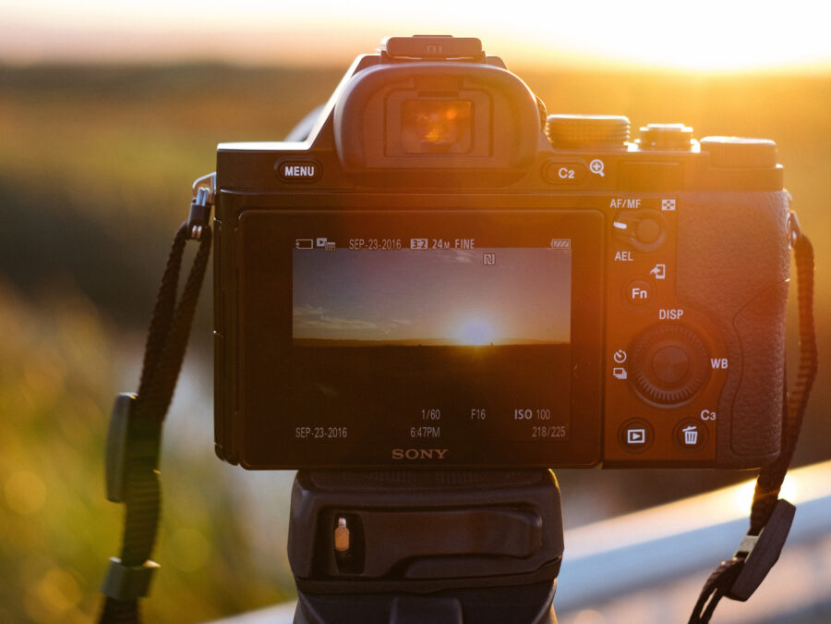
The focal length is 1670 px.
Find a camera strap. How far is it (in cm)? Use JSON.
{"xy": [148, 417], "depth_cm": 38.7}
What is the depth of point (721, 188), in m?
0.376
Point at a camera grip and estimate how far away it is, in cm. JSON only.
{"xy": [740, 309], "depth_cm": 37.6}
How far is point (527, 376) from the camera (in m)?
0.369
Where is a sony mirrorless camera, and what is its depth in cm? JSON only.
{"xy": [494, 279], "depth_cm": 36.3}
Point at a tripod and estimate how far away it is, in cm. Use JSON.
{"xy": [425, 546], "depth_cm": 37.0}
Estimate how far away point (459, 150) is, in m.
0.368
